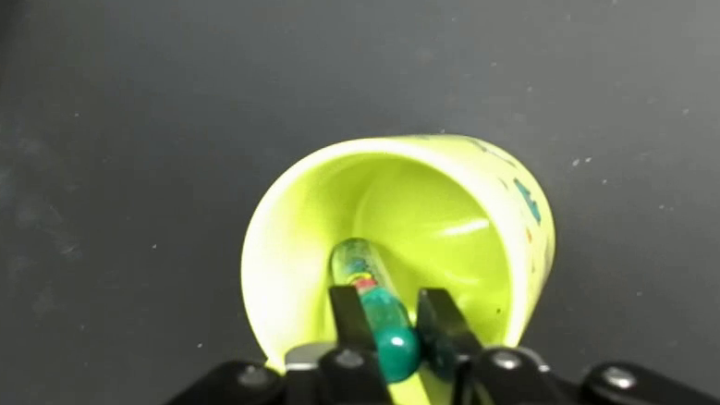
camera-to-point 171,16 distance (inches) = 13
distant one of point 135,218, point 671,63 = point 135,218
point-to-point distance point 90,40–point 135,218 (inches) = 4
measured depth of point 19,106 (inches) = 14
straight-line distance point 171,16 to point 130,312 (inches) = 6
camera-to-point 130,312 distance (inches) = 14
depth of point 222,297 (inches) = 13
